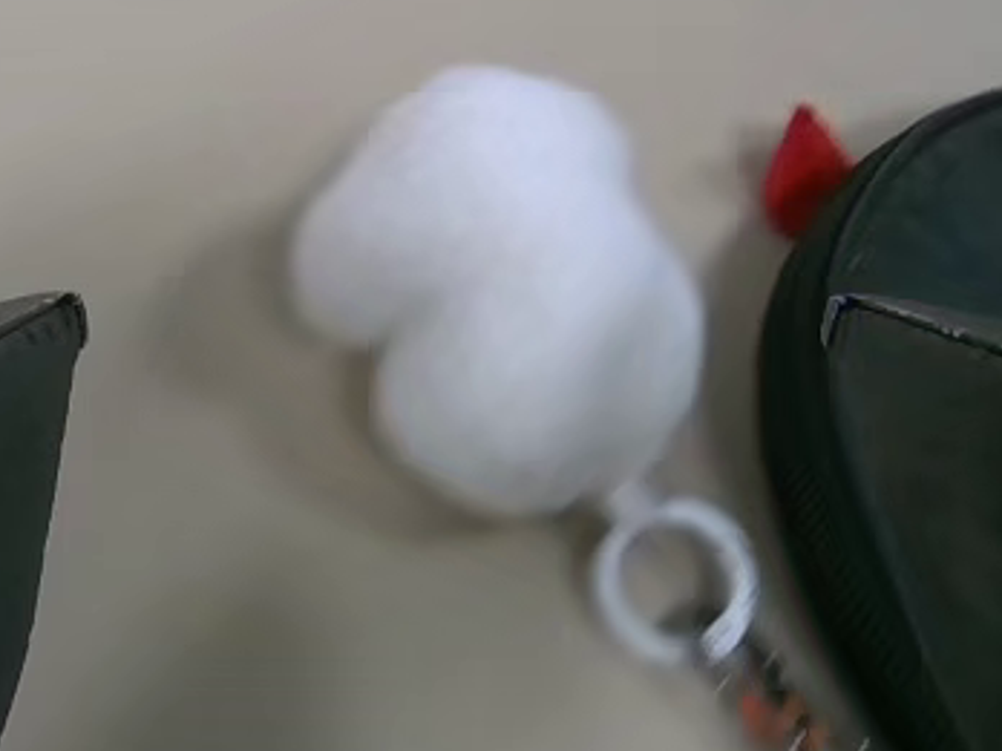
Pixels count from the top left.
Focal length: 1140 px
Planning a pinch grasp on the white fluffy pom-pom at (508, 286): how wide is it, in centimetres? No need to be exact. about 5 cm
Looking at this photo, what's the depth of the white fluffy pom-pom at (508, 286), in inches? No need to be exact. about 6 in
